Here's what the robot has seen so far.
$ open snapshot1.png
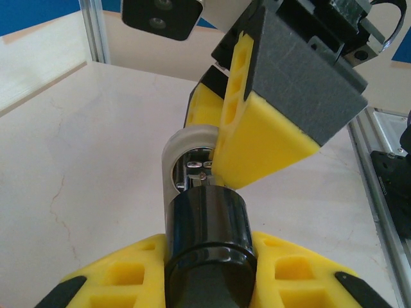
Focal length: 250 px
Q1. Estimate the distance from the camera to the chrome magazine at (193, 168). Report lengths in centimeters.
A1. The chrome magazine at (193, 168) sits about 11.4cm away.

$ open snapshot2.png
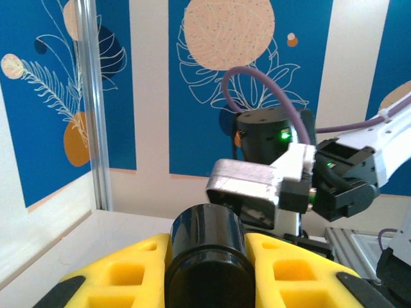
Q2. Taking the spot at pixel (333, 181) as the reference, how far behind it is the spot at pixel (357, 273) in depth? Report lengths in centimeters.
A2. Looks like 33.8cm.

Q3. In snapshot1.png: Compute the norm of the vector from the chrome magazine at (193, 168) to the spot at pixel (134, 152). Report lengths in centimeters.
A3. About 36.5cm, straight-line.

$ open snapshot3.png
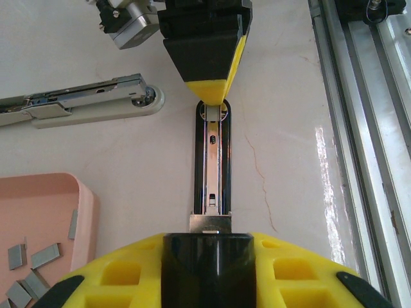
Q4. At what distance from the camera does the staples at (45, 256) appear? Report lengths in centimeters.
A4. Close to 22.4cm.

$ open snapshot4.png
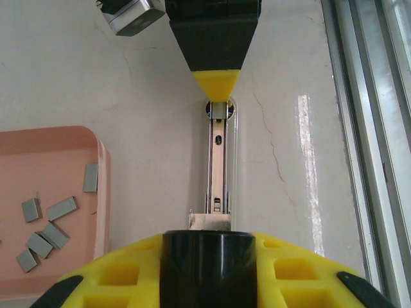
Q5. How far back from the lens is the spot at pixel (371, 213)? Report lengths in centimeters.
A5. 22.8cm.

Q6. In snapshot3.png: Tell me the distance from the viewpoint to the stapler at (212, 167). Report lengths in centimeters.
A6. I'd say 24.5cm.

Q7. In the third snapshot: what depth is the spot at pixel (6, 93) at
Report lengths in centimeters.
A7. It's 31.7cm away.

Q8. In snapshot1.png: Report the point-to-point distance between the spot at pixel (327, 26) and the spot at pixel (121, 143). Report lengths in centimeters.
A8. 42.3cm

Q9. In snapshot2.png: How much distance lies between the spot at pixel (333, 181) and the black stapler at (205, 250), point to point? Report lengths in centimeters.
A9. I get 21.6cm.

